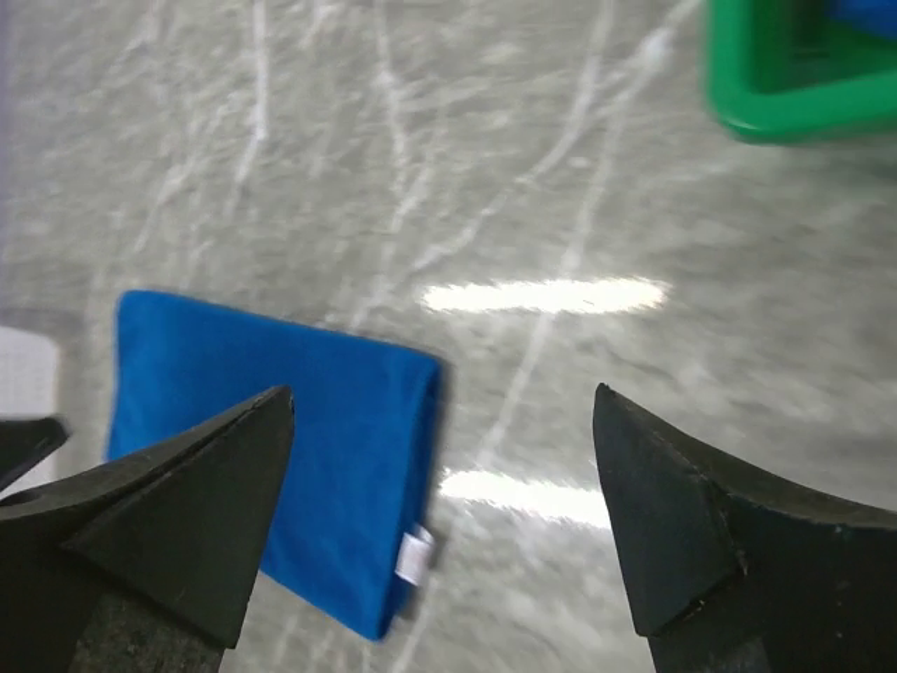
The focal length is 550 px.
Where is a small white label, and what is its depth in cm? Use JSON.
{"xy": [415, 553], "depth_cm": 28.3}
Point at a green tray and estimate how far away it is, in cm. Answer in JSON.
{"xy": [795, 76], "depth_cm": 20.5}
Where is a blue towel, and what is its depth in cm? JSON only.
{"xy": [194, 356], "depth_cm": 39.4}
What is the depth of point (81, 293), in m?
0.519
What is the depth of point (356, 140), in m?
0.331
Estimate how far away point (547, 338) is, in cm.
26.1
